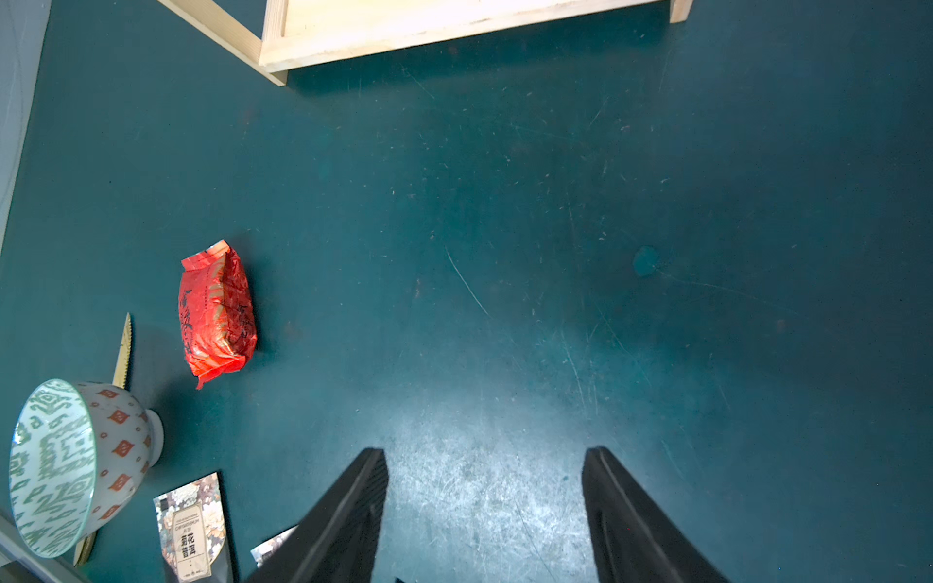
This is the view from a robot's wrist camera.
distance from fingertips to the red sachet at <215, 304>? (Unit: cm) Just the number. 24.8
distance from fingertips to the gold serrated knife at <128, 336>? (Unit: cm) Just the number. 40.2
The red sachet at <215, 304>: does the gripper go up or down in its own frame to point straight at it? down
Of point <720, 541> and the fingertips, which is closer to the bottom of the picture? point <720, 541>
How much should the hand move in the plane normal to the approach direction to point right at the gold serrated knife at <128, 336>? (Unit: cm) 33.9 left, 9.5 down
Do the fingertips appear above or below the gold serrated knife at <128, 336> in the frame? below
